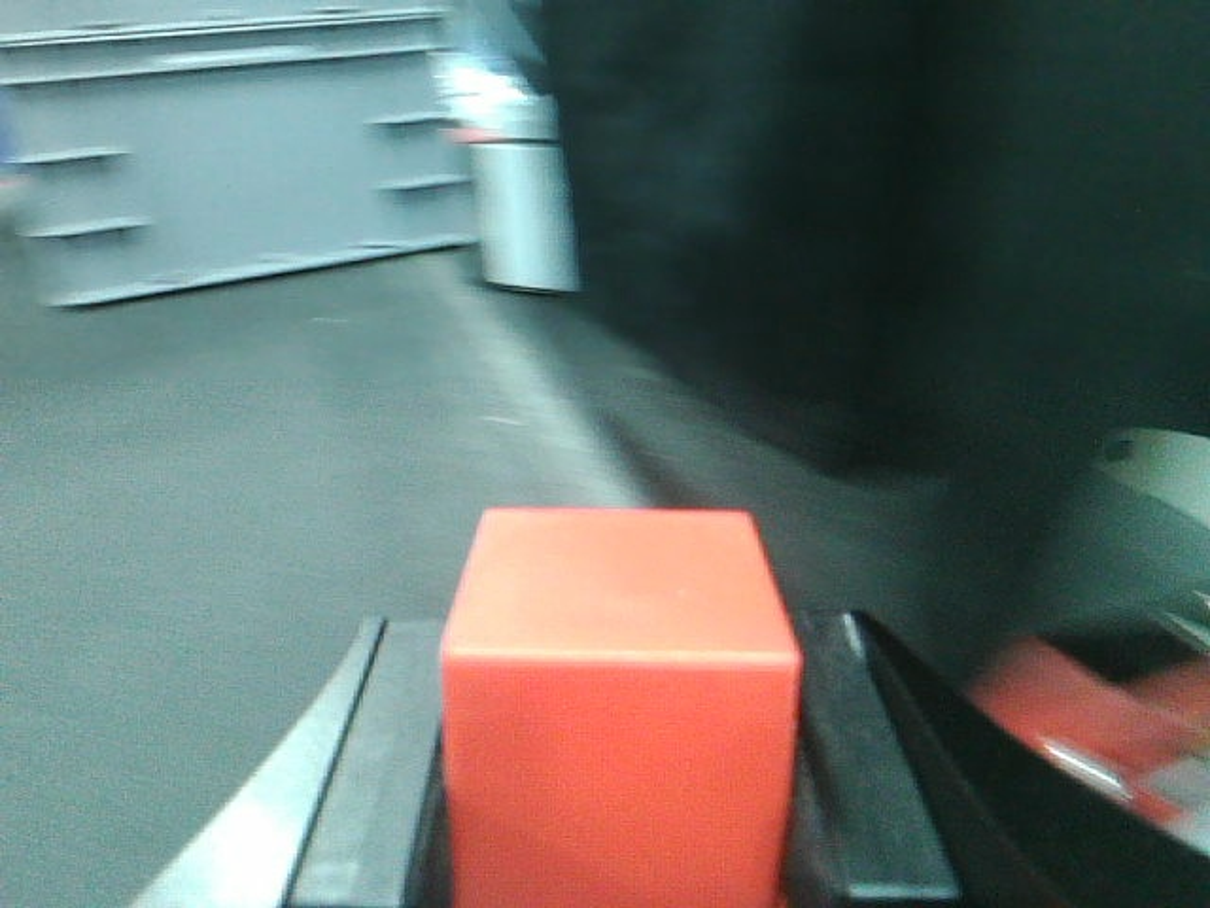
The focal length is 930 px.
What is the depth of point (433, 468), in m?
0.62
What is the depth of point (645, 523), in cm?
10.4
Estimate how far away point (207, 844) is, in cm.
7.4
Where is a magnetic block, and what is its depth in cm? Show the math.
Position in the image: (624, 661)
Edges: (445, 709), (796, 709)
Apparent size = 796 - 445 = 351 px
Actual size ~ 3.1 cm
Depth = focal length * actual size / apparent size = 930 * 3.1 / 351 = 8.2 cm
